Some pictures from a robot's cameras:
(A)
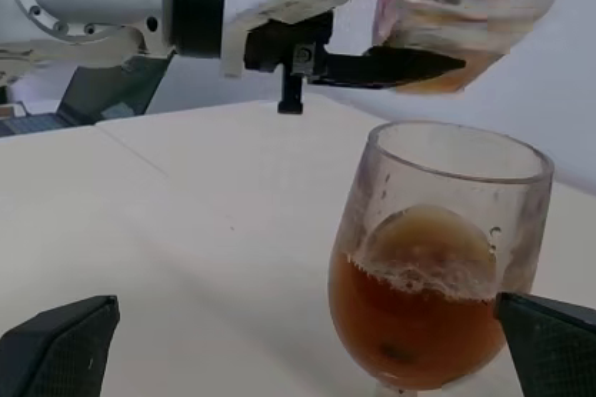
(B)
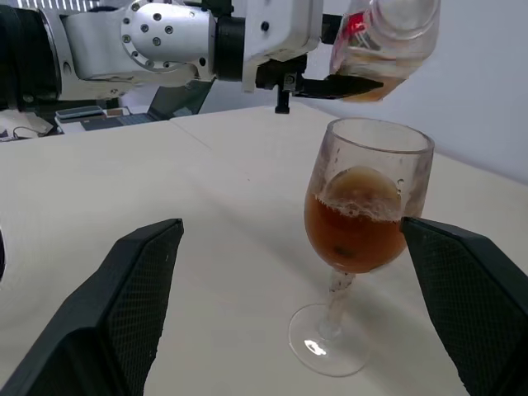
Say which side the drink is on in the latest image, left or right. right
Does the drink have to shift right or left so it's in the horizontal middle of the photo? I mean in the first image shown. left
